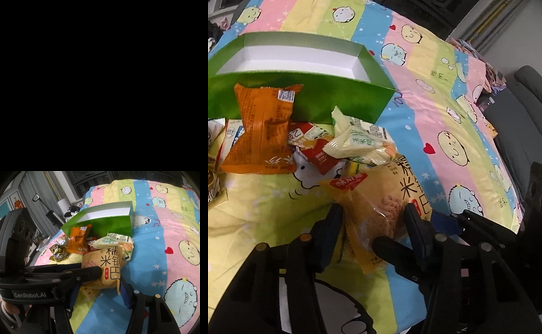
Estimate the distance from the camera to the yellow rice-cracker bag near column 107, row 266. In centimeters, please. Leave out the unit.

10.8

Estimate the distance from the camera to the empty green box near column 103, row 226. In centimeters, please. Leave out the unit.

20.5

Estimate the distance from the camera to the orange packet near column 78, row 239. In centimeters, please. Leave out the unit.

20.2

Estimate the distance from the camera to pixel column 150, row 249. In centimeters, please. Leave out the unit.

15.8

